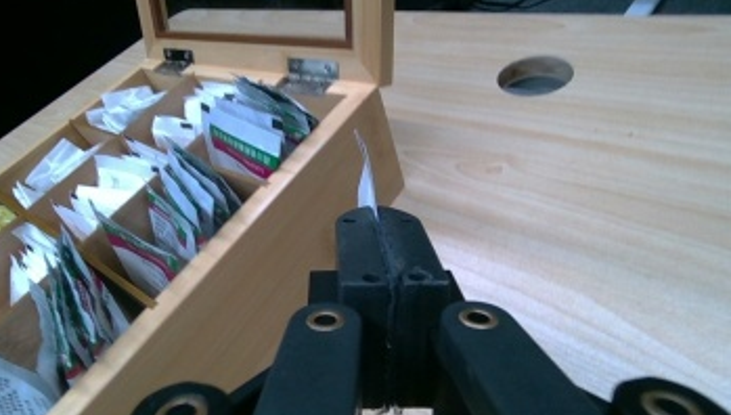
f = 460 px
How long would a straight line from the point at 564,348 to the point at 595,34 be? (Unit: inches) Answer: Around 10.0 in.
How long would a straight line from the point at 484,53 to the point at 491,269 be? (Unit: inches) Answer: Around 8.2 in.
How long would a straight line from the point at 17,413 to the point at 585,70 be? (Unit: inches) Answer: Around 14.3 in.
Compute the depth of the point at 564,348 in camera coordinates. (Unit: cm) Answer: Around 19.8 cm.
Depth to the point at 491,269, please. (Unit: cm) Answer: Around 23.2 cm.
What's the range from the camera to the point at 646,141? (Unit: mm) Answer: Around 265 mm.
